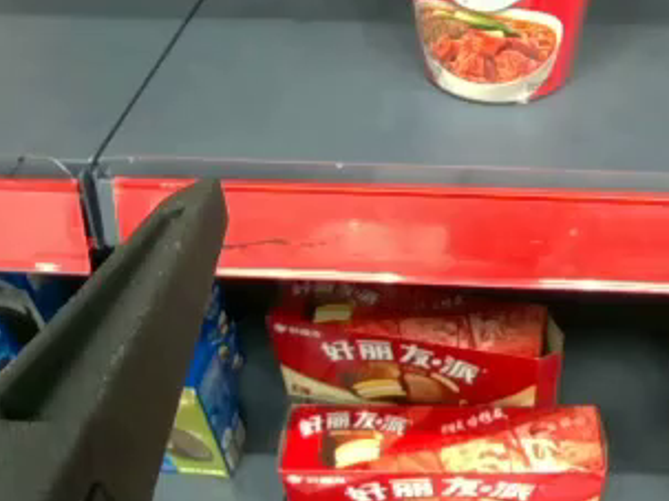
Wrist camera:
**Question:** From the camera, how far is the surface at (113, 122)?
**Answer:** 34.2 centimeters

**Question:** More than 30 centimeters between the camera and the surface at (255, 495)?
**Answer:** yep

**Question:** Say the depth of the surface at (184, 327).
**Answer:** 11.0 centimeters

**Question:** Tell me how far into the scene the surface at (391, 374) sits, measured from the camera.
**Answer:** 63.7 centimeters

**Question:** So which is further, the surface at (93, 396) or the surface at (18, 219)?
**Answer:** the surface at (18, 219)

